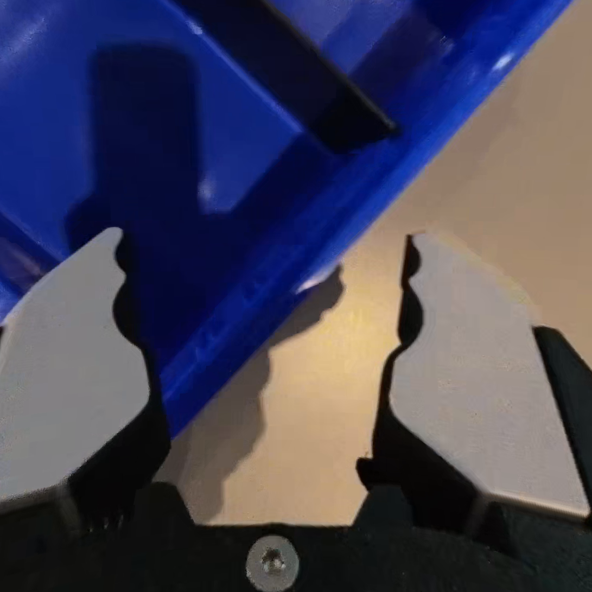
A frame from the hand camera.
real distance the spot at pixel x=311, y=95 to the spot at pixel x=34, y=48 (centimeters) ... 14
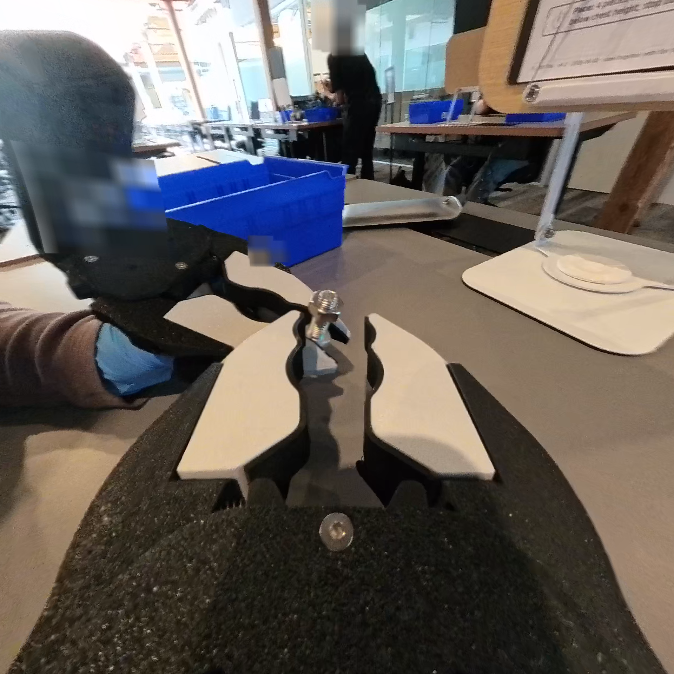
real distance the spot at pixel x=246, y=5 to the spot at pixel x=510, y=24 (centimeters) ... 679
